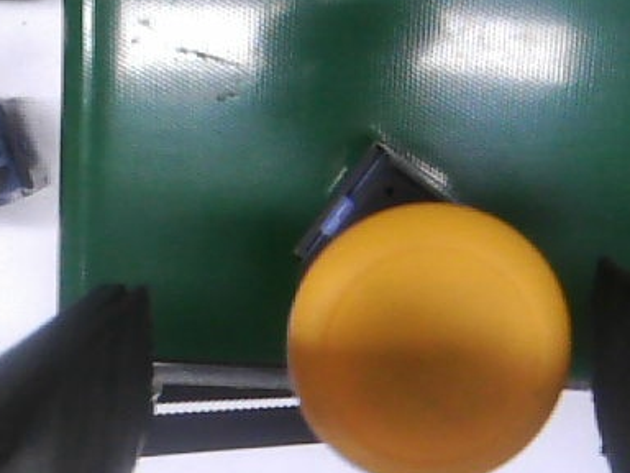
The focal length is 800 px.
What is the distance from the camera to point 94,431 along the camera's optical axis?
0.102 m

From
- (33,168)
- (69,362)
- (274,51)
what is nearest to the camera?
(69,362)

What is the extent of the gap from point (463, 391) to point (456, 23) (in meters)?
0.088

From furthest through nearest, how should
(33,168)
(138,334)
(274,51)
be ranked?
(33,168) > (274,51) > (138,334)

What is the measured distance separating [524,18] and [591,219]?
0.153 ft

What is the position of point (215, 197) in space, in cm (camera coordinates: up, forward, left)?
(0.9, 18.1, 2.2)

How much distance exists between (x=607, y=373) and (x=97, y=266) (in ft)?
0.375

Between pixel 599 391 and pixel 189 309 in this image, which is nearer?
pixel 599 391

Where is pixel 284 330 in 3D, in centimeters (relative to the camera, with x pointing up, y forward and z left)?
(-2.1, 18.6, 0.7)

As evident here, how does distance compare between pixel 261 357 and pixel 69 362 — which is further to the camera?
pixel 261 357

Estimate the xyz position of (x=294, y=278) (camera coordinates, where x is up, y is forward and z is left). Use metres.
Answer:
(-0.009, 0.183, 0.005)

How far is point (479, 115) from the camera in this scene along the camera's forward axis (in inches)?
6.79

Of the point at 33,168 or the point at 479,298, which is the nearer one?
the point at 479,298

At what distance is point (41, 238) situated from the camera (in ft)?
0.853

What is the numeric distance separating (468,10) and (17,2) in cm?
14.5

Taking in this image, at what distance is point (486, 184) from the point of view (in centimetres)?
17.6

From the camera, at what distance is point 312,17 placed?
170 mm

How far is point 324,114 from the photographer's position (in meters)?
0.175

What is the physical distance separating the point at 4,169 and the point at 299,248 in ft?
0.328

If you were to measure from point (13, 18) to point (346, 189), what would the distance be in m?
0.131

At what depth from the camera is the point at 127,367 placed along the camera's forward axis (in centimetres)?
11.2

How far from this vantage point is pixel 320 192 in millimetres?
179

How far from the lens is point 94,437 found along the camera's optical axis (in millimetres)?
102
